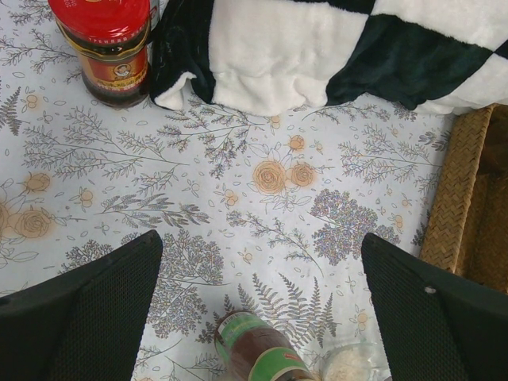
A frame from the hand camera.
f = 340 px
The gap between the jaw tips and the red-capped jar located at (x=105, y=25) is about 19 centimeters.
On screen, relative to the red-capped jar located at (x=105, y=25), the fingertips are lower.
